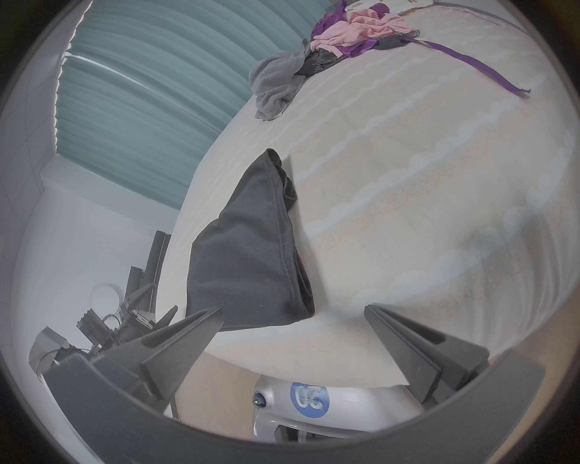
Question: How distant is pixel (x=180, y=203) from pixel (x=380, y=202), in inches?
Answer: About 111.9 inches.

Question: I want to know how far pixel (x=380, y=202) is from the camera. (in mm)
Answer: Around 111 millimeters.

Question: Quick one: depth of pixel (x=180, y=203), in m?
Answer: Depth: 2.227 meters.

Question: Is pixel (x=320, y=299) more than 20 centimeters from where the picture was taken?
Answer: no

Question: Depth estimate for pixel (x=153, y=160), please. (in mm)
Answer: I'd say 1483 millimeters.

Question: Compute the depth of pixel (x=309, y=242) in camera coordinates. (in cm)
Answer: It's 14.6 centimeters away.

